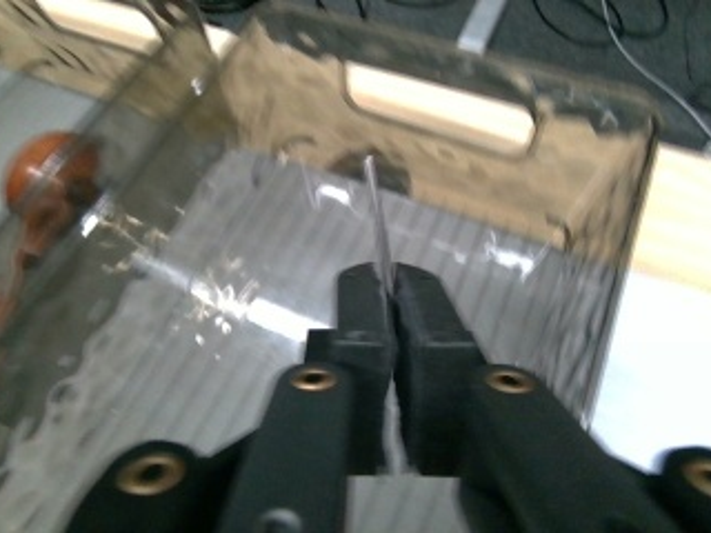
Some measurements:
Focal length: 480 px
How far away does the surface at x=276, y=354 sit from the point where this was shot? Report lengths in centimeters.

20.2 cm

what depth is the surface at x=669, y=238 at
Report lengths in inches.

8.7 in

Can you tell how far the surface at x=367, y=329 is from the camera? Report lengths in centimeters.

7.8 cm

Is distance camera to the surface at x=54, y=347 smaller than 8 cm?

Nope

